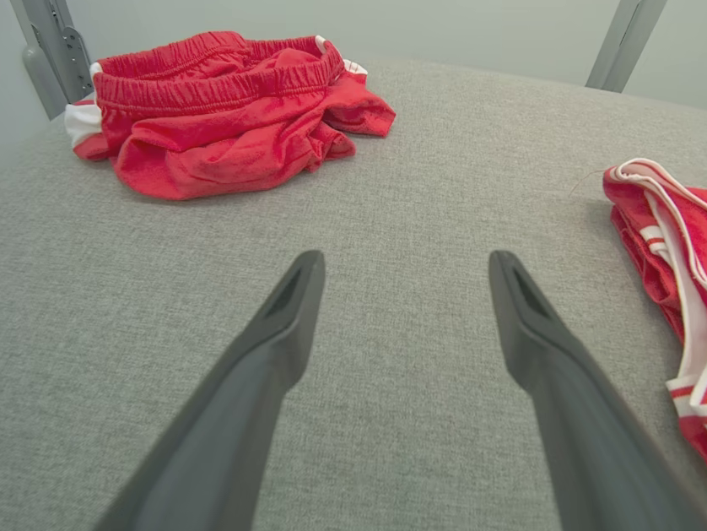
Query: For this image, determine the depth of the garment at 219,109.
A: 24.3 cm B: 13.1 cm
Result: A
Query: What is the length of the garment at 219,109 at its widest or tallest, whichever is longer?
A: 35.5 cm B: 20.1 cm
Result: B
